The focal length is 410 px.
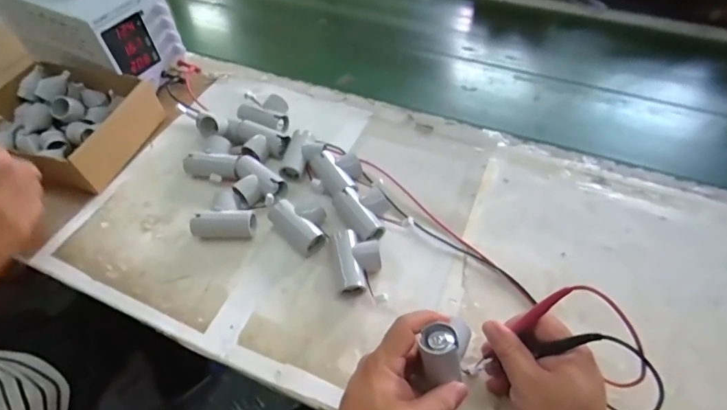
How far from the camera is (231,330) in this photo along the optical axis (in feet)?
1.48

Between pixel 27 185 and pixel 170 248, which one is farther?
pixel 170 248

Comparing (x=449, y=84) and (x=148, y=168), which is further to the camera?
(x=449, y=84)

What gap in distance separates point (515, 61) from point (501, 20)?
19.9cm

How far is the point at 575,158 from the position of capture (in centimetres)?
58.1

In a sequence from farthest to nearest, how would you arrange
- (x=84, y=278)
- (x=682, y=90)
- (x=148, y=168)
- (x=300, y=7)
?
1. (x=300, y=7)
2. (x=682, y=90)
3. (x=148, y=168)
4. (x=84, y=278)

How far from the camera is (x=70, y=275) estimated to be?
49.7 cm

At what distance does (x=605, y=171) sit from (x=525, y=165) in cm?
11.1

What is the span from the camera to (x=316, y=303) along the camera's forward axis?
0.47 m

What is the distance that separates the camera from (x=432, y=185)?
1.831ft

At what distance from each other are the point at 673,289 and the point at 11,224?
2.256ft

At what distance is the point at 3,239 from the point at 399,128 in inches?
19.38

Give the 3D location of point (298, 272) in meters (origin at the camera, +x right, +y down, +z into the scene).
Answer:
(-0.078, 0.080, 0.493)

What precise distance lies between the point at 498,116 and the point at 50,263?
26.54 inches

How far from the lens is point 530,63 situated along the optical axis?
90.1 centimetres

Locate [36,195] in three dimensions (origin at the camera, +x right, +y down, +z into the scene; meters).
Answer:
(-0.338, -0.010, 0.429)

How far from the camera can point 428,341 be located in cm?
35.4

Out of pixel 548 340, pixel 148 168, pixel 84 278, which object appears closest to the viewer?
pixel 548 340

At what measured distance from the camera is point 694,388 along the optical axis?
15.64 inches

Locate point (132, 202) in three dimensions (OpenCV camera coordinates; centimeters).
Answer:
(-31.6, -0.3, 56.8)

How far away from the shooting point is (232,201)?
0.53 meters

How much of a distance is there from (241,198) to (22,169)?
21.9 centimetres

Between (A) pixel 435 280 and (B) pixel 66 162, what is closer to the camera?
(A) pixel 435 280
